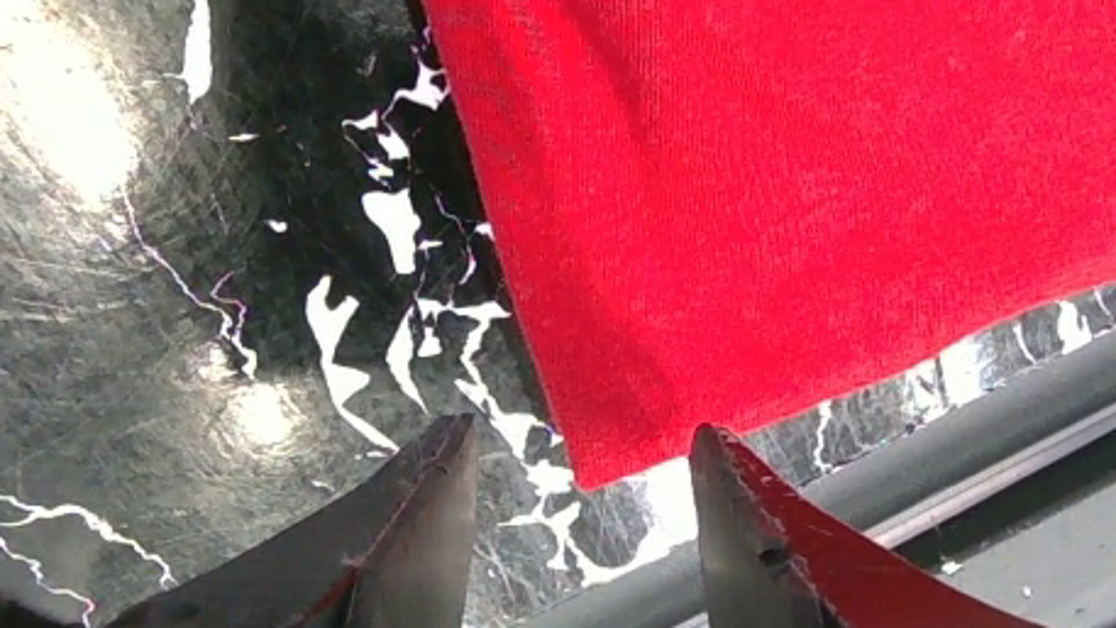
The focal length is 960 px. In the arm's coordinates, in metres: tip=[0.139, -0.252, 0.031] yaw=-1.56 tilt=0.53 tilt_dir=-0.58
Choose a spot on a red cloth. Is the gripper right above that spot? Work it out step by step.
Red cloth: at (855, 45)
Where the gripper would land: (563, 415)
Gap right in the picture ~ 0.044 m
Gap up in the picture ~ 0.060 m
Picture right, in the arm's axes = (cos(yaw), sin(yaw)) = (cos(-1.56), sin(-1.56)) = (0.011, -1.000)
Picture up, in the arm's axes = (-sin(yaw), cos(yaw)) = (1.000, 0.011)
Move = gap right * picture right + gap up * picture up = 0.044 * (0.011, -1.000) + 0.060 * (1.000, 0.011) = (0.060, -0.043) m
New position = tip + move = (0.139, -0.252) + (0.060, -0.043) = (0.199, -0.295) m
Length of the move = sqrt(0.060**2 + (-0.043)**2) = 0.074 m
Lined up (within 0.02 m)? 0.074 >= 0.02, so no
